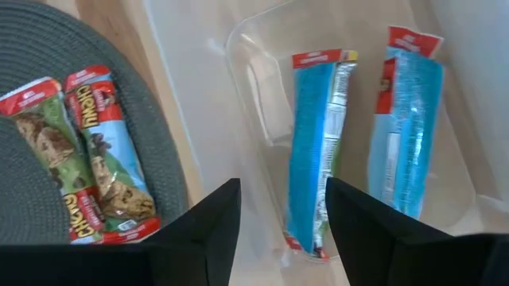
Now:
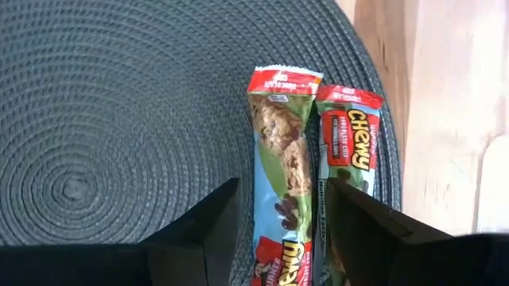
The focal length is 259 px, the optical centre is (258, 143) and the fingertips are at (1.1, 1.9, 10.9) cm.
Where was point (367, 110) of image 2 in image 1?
[95, 80]
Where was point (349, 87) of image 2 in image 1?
[82, 70]
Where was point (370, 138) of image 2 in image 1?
[95, 101]
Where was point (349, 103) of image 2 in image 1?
[83, 82]
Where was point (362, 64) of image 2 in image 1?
[95, 45]
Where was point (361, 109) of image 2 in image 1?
[89, 82]
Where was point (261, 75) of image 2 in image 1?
[11, 101]
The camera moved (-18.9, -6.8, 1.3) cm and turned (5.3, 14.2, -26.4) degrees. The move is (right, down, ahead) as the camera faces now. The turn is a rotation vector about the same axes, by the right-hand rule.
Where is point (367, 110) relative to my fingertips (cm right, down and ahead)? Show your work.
Match in image 1: (95, 80)
Lens distortion: small
With the camera's turn undone = (95, 80) rotated by (-5.3, -14.2, 26.4) degrees = (49, 3)
Disparity in x = 49 - 367 = -318 px
Pixels from centre = 49 - 258 = -209 px
Depth = (focal length · move right - pixels from centre · move ahead) / disparity = (259 · (-18.9) - (-209) · 1.3) / (-318) = (-4895.1 - (-271.7)) / (-318) = -4623.4 / (-318) = 14.5 cm
Right of the camera = (x - centre x) · depth / focal length = (367 - 258) · 14.5 / 259 = 6.1 cm
Down from the camera = (y - centre y) · depth / focal length = (110 - 143) · 14.5 / 259 = -1.8 cm
From the fingertips = (right, down, depth) - fingertips = (6.1, -1.8, 14.5) - (1.1, 1.9, 10.9) = (5.0, -3.7, 3.6) cm
Between the fingers? no
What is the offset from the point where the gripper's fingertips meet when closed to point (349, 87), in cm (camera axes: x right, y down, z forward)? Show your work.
Match in image 1: (82, 70)
Lens distortion: small
With the camera's turn undone = (82, 70) rotated by (-5.3, -14.2, 26.4) degrees = (40, -15)
Disparity in x = 40 - 349 = -309 px
Pixels from centre = 40 - 258 = -218 px
Depth = (focal length · move right - pixels from centre · move ahead) / disparity = (259 · (-18.9) - (-218) · 1.3) / (-309) = (-4895.1 - (-283.4)) / (-309) = -4611.7 / (-309) = 14.9 cm
Right of the camera = (x - centre x) · depth / focal length = (349 - 258) · 14.9 / 259 = 5.2 cm
Down from the camera = (y - centre y) · depth / focal length = (87 - 143) · 14.9 / 259 = -3.2 cm
From the fingertips = (right, down, depth) - fingertips = (5.2, -3.2, 14.9) - (1.1, 1.9, 10.9) = (4.1, -5.1, 4.0) cm
Between the fingers? no
